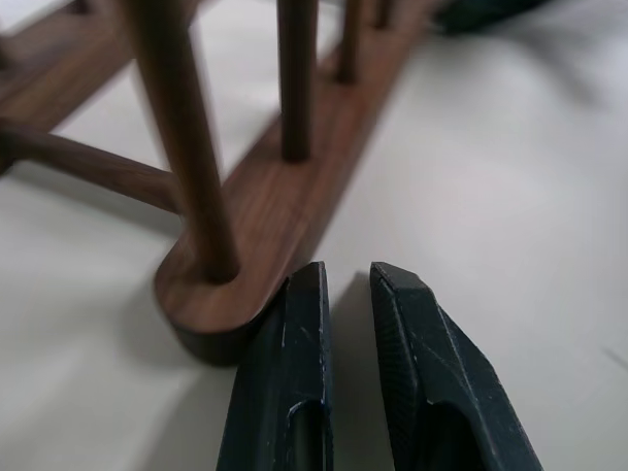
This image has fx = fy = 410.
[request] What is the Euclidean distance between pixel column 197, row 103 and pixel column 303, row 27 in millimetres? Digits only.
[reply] 36
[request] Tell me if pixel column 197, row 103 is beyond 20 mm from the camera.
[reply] yes
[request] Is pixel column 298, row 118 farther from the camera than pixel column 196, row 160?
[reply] yes
